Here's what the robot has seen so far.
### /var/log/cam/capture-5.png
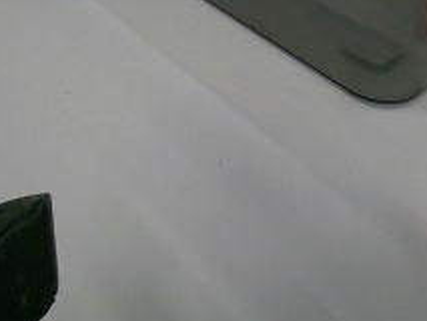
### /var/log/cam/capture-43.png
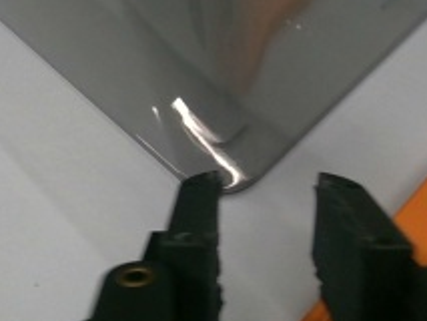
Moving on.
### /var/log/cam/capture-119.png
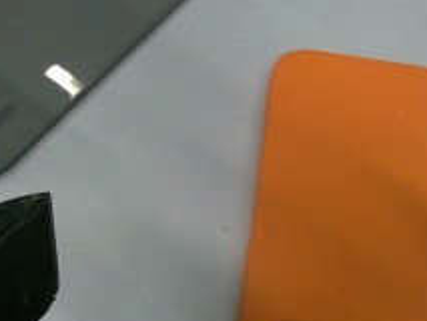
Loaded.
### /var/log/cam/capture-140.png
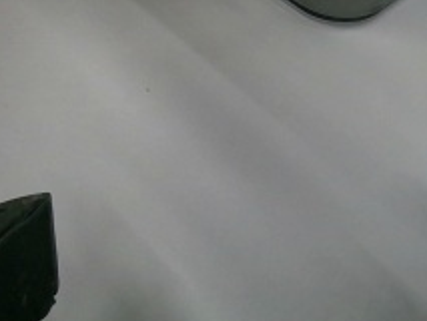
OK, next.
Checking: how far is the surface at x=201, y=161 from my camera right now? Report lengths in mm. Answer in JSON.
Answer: {"answer_mm": 129}
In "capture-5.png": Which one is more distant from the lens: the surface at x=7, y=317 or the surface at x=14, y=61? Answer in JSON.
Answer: {"answer": "surface at x=14, y=61"}
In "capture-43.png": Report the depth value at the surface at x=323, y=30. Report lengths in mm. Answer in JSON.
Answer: {"answer_mm": 200}
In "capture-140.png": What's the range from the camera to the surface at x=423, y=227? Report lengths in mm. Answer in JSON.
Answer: {"answer_mm": 117}
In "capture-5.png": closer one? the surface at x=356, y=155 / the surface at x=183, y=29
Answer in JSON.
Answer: {"answer": "surface at x=356, y=155"}
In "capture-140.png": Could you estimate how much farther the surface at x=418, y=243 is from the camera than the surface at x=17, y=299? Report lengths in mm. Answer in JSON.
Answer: {"answer_mm": 43}
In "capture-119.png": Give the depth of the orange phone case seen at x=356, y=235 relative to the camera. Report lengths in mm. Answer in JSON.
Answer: {"answer_mm": 145}
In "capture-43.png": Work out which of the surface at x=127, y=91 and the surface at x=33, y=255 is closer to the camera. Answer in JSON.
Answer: {"answer": "surface at x=33, y=255"}
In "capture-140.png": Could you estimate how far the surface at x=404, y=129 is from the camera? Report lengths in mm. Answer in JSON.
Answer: {"answer_mm": 133}
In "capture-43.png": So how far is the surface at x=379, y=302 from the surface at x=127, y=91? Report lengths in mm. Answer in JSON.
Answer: {"answer_mm": 146}
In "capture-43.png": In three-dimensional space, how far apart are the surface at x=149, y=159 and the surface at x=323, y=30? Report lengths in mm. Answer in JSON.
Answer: {"answer_mm": 100}
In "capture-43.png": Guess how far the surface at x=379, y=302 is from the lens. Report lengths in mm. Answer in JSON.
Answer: {"answer_mm": 73}
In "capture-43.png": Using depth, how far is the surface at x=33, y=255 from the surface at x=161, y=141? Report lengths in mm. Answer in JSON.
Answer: {"answer_mm": 64}
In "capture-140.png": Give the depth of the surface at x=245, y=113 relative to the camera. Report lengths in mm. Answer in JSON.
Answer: {"answer_mm": 137}
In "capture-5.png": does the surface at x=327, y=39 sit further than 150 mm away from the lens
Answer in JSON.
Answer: {"answer": true}
